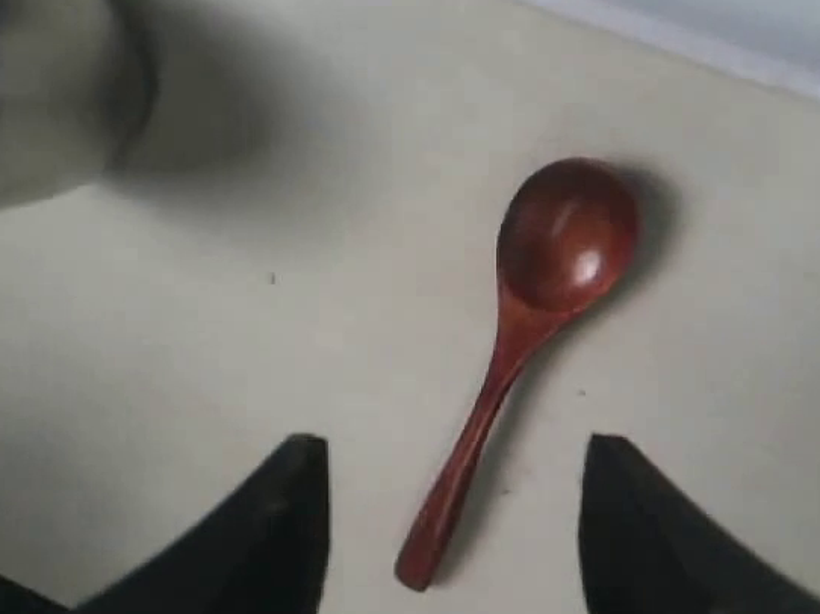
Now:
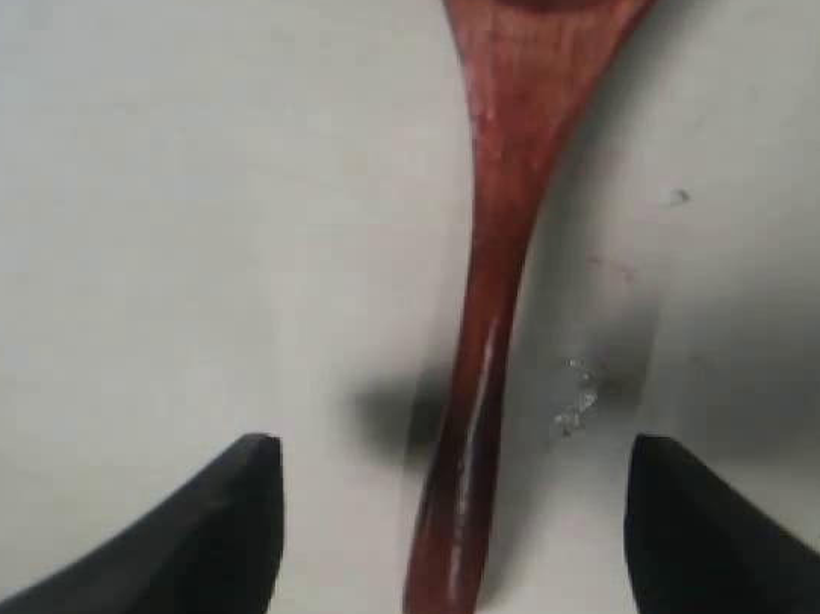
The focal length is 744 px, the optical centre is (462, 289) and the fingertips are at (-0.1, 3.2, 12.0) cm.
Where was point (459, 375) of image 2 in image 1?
[460, 441]
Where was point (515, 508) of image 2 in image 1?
[469, 526]
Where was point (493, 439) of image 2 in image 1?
[468, 481]
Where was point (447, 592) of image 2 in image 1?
[424, 555]
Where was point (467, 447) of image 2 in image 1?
[455, 477]
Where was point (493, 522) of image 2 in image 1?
[457, 531]
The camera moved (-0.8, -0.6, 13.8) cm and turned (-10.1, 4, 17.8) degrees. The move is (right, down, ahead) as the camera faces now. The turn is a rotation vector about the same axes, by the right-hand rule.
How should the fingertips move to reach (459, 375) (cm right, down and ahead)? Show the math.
In image 1: (460, 441)
Lens distortion: small
With the camera's turn undone = (460, 441) rotated by (10.1, -4, -17.8) degrees = (435, 311)
Disparity in y = 311 - 375 = -64 px
Pixels from centre = 311 - 289 = 22 px
Depth = (focal length * move down - pixels from centre * move ahead) / disparity = (744 * (-0.6) - 22 * 13.8) / (-64) = (-446.4 - 303.6) / (-64) = -750 / (-64) = 11.7 cm
Right of the camera = (x - centre x) * depth / focal length = (459 - 462) * 11.7 / 744 = 0.0 cm
Down from the camera = (y - centre y) * depth / focal length = (375 - 289) * 11.7 / 744 = 1.4 cm
From the fingertips = (right, down, depth) - fingertips = (0.0, 1.4, 11.7) - (-0.1, 3.2, 12.0) = (0.1, -1.8, -0.3) cm
Between the fingers? no
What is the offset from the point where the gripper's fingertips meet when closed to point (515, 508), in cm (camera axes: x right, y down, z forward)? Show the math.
In image 1: (469, 526)
Lens distortion: small
With the camera's turn undone = (469, 526) rotated by (10.1, -4, -17.8) degrees = (468, 385)
Disparity in y = 385 - 508 = -123 px
Pixels from centre = 385 - 289 = 96 px
Depth = (focal length * move down - pixels from centre * move ahead) / disparity = (744 * (-0.6) - 96 * 13.8) / (-123) = (-446.4 - 1324.8) / (-123) = -1771.2 / (-123) = 14.4 cm
Right of the camera = (x - centre x) * depth / focal length = (515 - 462) * 14.4 / 744 = 1.0 cm
Down from the camera = (y - centre y) * depth / focal length = (508 - 289) * 14.4 / 744 = 4.2 cm
From the fingertips = (right, down, depth) - fingertips = (1.0, 4.2, 14.4) - (-0.1, 3.2, 12.0) = (1.1, 1.0, 2.4) cm
Between the fingers? no
